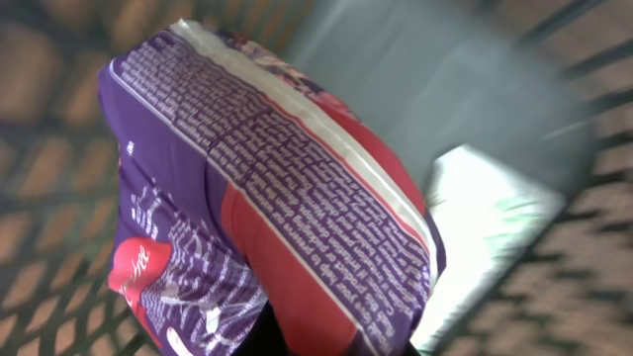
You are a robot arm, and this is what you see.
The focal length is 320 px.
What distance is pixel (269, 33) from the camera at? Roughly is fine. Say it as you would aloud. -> twenty centimetres
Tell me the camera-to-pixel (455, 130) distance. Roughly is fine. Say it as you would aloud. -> twenty-two centimetres
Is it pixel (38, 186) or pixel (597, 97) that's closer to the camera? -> pixel (38, 186)
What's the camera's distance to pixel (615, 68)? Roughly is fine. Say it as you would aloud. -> eighteen centimetres
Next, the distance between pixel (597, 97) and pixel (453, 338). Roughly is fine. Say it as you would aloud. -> nineteen centimetres
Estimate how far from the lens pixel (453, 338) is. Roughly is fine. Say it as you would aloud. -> twenty-two centimetres
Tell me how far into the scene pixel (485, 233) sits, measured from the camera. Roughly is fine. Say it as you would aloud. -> twenty-one centimetres
